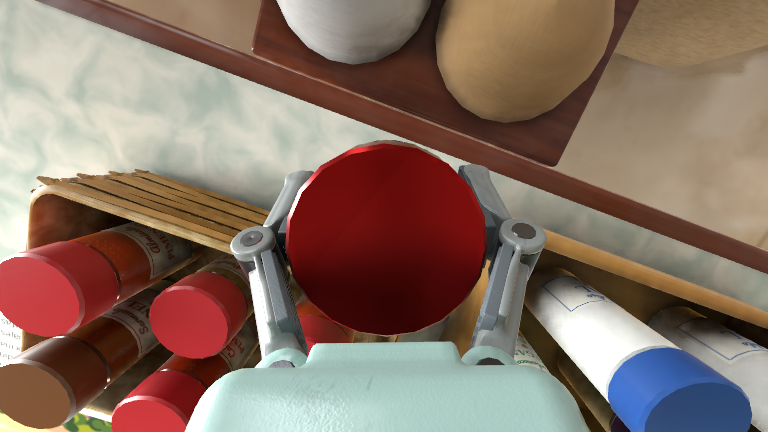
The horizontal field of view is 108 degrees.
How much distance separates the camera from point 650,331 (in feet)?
0.522

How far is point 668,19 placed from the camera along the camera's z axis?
62.4 centimetres

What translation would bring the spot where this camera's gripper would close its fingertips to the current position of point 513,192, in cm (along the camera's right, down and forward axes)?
(10.9, -1.2, 10.3)

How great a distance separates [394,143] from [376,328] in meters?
0.069

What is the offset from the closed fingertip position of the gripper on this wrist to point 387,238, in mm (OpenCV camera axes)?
(0, 16, -44)

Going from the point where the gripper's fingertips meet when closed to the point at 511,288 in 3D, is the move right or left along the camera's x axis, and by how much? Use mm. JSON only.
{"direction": "right", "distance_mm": 35}

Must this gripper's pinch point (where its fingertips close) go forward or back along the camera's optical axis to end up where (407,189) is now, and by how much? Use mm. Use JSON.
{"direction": "back", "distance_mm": 48}

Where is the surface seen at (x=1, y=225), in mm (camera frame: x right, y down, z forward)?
(-352, 9, 259)

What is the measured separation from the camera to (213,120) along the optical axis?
232 millimetres

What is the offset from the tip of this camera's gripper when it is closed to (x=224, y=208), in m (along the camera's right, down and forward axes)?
(-0.124, 0.002, 0.081)

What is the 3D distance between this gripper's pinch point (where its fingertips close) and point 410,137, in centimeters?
11.4

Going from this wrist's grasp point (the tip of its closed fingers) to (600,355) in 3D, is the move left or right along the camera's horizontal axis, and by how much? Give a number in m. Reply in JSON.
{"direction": "right", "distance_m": 0.122}

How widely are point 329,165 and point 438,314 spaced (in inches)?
2.46

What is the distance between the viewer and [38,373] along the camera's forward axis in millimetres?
161

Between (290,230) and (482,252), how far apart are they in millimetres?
63

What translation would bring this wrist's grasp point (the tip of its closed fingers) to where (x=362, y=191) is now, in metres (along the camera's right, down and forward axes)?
(-0.008, 0.000, -0.047)

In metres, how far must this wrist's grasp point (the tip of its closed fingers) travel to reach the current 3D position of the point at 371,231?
0.047

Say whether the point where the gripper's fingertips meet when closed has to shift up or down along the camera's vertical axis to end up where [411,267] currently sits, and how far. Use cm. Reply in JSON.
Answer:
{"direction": "down", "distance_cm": 2.5}

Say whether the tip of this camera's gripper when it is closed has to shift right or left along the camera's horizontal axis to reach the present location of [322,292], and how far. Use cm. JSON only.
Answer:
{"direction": "left", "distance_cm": 2.3}

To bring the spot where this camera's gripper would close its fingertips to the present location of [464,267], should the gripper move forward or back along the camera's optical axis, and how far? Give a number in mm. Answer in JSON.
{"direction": "back", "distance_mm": 43}
